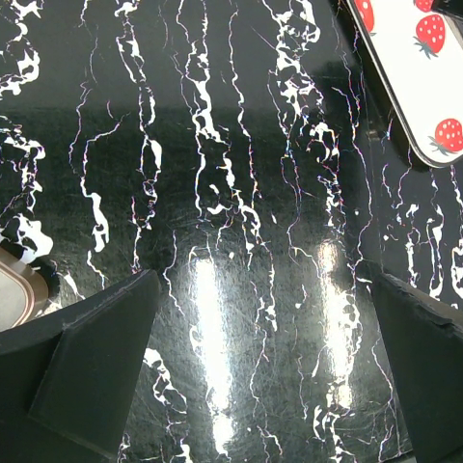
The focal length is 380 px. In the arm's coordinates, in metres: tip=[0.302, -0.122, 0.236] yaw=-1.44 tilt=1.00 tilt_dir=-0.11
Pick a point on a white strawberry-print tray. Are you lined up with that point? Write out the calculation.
White strawberry-print tray: pixel (437, 95)
Spot straight below the gripper: (182, 273)
Offset right in the picture ≈ 0.312 m
Offset up in the picture ≈ 0.231 m
Picture right, in the arm's axes = (cos(yaw), sin(yaw)) = (cos(-1.44), sin(-1.44)) = (0.130, -0.991)
Picture up, in the arm's axes = (-sin(yaw), cos(yaw)) = (0.991, 0.130)
Move = offset right × picture right + offset up × picture up = 0.312 × (0.130, -0.991) + 0.231 × (0.991, 0.130) = (0.269, -0.279) m
Target = tip + move = (0.302, -0.122) + (0.269, -0.279) = (0.571, -0.401) m
Distance to move = √(0.269² + (-0.279)²) = 0.388 m
Lined up (within 0.02 m)? 0.388 ≥ 0.02, so no
